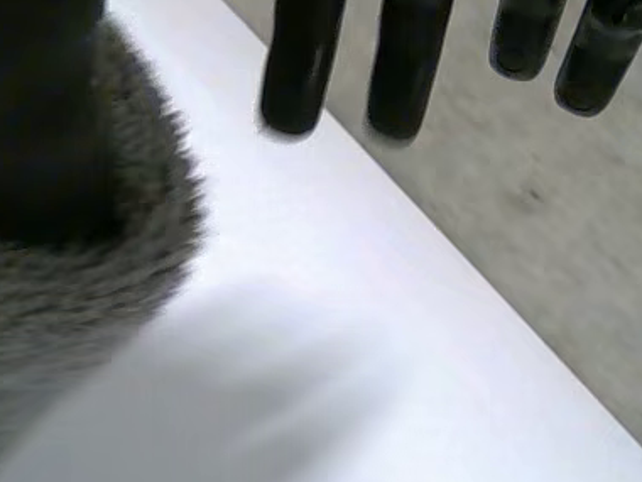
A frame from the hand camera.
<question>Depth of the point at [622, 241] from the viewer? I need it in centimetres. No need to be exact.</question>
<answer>About 51 cm</answer>
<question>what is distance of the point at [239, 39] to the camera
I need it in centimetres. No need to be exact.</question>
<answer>About 60 cm</answer>
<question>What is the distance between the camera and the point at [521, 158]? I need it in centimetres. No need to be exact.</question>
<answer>About 54 cm</answer>
